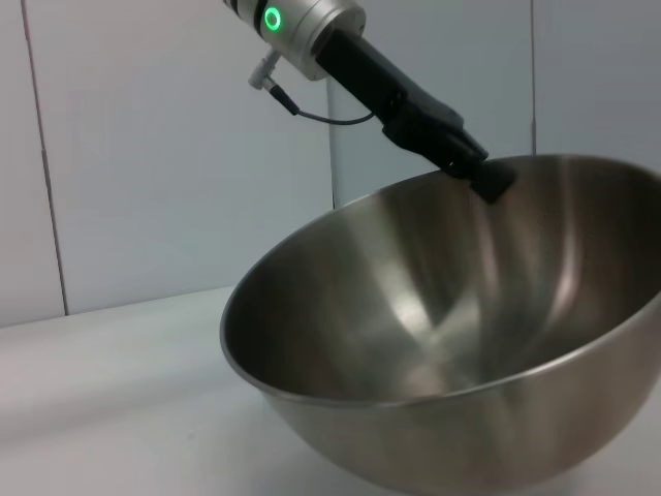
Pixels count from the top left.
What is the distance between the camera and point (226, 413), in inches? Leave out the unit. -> 18.4
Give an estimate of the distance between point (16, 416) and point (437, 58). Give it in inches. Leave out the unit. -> 22.8
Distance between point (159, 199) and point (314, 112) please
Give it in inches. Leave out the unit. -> 10.6
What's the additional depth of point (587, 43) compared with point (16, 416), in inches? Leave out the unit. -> 4.0
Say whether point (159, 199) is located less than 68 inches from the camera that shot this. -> yes
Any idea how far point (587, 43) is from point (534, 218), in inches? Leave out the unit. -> 11.4
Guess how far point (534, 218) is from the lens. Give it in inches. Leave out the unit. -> 15.0
